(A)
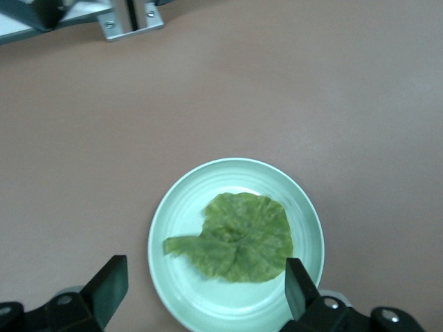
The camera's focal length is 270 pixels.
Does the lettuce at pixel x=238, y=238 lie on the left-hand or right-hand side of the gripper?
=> Right
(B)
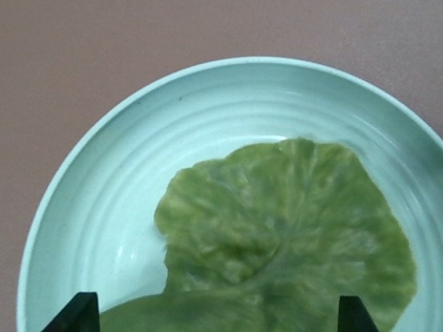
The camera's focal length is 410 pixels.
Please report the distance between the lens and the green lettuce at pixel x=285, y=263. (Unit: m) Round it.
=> 0.18 m
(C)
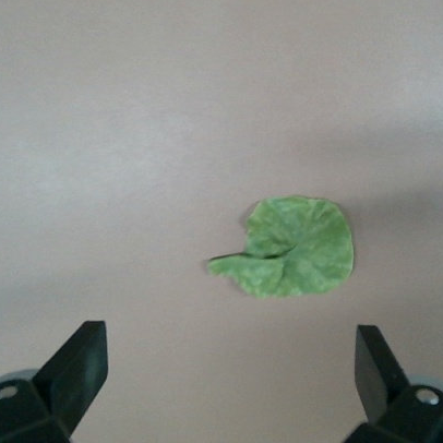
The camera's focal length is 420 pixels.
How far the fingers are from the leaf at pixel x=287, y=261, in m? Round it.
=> 0.27 m
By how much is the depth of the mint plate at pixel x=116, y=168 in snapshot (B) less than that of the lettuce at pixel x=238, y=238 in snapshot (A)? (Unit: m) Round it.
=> 0.13 m
